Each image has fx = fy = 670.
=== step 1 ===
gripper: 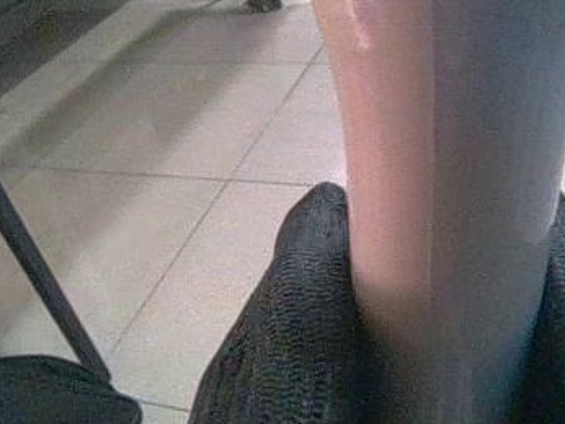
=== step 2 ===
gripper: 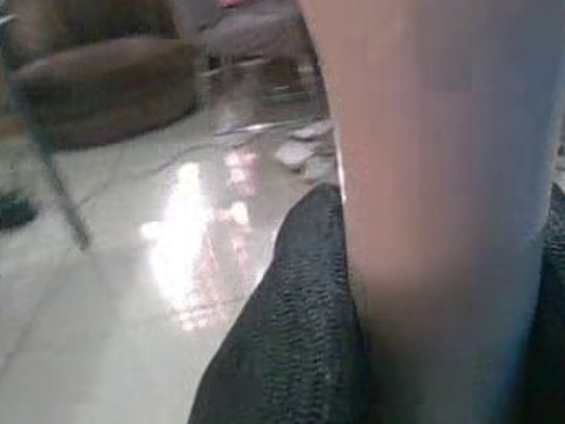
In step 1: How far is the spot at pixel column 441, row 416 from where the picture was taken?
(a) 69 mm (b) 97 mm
(a) 69 mm
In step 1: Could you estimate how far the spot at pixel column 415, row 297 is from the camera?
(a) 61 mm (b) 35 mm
(a) 61 mm
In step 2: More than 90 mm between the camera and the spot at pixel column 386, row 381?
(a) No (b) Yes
(a) No
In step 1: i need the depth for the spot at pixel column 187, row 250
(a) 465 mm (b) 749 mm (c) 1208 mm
(c) 1208 mm
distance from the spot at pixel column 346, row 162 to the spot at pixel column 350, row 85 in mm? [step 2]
7 mm
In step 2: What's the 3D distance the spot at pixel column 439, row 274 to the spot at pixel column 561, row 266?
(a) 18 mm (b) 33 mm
(a) 18 mm
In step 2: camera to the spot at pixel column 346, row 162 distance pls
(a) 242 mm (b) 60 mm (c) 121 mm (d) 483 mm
(b) 60 mm
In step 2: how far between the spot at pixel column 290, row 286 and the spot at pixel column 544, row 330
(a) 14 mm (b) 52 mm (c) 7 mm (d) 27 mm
(d) 27 mm
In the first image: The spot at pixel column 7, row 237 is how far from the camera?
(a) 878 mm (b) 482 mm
(a) 878 mm
